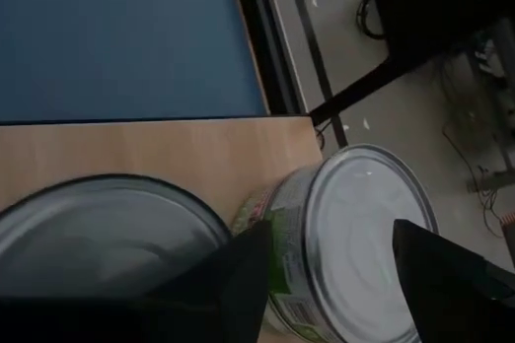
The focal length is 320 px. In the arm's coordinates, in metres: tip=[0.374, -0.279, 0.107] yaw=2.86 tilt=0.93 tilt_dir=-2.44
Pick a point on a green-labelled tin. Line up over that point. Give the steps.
Green-labelled tin: pixel (364, 237)
Spot straight below the gripper: (323, 237)
Gap right in the picture ≈ 0.021 m
Gap up in the picture ≈ 0.003 m
Picture right, in the arm's axes = (cos(yaw), sin(yaw)) = (cos(2.86), sin(2.86)) = (-0.961, 0.278)
Picture up, in the arm's axes = (-sin(yaw), cos(yaw)) = (-0.278, -0.961)
Move = gap right * picture right + gap up * picture up = 0.021 * (-0.961, 0.278) + 0.003 * (-0.278, -0.961) = (-0.021, 0.003) m
Target = tip + move = (0.374, -0.279) + (-0.021, 0.003) = (0.353, -0.276) m
Length of the move = sqrt((-0.021)^2 + 0.003^2) = 0.021 m
Lined up already (within 0.02 m)? 0.021 >= 0.02, so no
